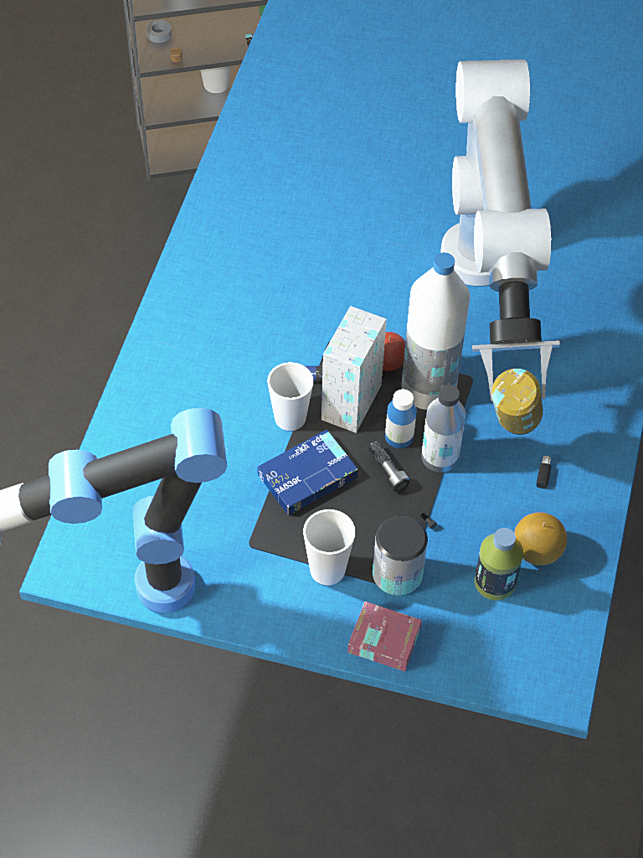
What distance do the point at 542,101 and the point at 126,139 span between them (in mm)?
1449

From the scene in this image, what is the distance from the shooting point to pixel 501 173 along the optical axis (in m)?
2.389

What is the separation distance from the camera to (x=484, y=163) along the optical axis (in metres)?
2.411

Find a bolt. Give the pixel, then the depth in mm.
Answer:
(389, 467), 2434 mm

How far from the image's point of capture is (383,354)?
2.526 meters

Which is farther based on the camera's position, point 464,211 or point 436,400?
point 464,211

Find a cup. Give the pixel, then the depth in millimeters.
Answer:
(290, 394), 2502 millimeters

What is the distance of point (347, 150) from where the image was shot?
9.337 feet

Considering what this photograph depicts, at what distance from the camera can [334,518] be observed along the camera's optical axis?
2300 mm

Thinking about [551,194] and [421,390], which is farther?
[551,194]

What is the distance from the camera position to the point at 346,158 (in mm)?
2834

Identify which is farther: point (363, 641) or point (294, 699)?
point (294, 699)

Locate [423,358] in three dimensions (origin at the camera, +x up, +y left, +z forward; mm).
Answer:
(107, -154, 2422)

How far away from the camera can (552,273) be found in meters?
2.693

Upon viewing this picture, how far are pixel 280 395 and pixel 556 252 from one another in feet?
1.876

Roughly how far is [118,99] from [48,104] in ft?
0.593

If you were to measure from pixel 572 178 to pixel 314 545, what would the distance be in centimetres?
90.1

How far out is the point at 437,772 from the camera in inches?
122.39

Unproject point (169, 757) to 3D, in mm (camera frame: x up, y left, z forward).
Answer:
(-641, 296, 3117)
